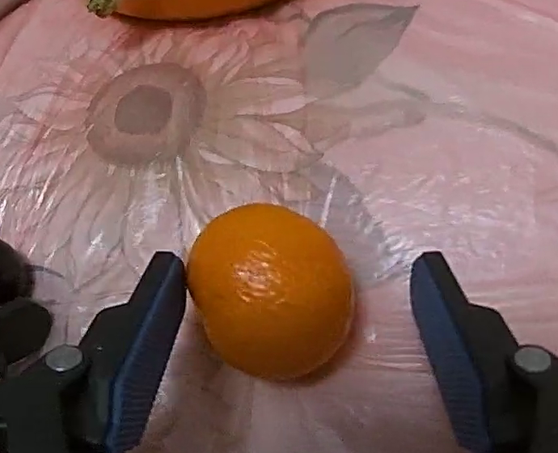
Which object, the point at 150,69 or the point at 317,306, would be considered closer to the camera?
the point at 317,306

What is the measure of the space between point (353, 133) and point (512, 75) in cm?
6.1

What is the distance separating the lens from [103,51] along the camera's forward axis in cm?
20.1

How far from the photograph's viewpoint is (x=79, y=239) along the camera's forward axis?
156mm

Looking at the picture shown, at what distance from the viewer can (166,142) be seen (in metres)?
0.168

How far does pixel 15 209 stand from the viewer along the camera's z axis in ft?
0.541

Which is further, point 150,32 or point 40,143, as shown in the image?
point 150,32

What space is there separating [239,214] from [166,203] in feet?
0.145

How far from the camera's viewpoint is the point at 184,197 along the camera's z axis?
15.7cm

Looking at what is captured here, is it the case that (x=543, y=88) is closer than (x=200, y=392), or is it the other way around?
(x=200, y=392)

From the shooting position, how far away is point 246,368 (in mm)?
118

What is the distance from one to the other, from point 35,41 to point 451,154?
19.8cm

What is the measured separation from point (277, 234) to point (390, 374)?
0.047 m

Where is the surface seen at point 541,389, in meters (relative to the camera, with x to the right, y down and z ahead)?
(0.042, 0.028, 0.070)

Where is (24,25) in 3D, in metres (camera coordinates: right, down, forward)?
(-0.136, -0.099, 0.222)

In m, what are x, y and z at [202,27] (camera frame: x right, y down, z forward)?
(-0.033, -0.084, 0.199)

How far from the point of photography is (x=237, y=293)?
11.0cm

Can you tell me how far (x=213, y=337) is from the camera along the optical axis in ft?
0.390

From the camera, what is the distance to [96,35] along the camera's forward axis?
20.9 cm

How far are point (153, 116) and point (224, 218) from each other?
0.237 ft

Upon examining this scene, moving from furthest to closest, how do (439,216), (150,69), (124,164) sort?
(150,69), (124,164), (439,216)

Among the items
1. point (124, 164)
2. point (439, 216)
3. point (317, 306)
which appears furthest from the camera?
point (124, 164)

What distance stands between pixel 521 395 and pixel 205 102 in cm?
14.3
